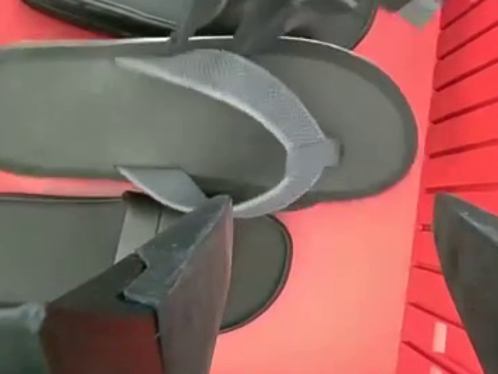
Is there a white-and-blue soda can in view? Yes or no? No.
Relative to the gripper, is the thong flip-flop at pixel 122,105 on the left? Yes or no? Yes.
